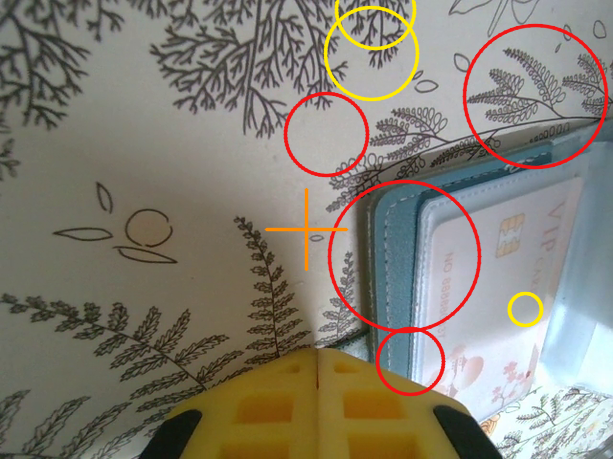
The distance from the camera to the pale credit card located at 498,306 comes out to 4.3 inches.
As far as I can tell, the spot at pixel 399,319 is 3.7 inches from the camera.
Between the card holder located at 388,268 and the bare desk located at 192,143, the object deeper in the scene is the card holder.
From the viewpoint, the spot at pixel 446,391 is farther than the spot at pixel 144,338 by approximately 1.7 inches.
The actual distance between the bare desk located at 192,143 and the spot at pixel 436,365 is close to 3.5 inches.
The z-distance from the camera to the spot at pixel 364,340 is 3.9 inches.
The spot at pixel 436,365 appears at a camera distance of 4.2 inches.
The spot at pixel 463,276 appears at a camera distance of 3.8 inches.
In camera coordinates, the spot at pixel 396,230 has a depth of 3.3 inches.
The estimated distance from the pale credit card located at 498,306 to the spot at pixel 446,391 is 1.2 inches.
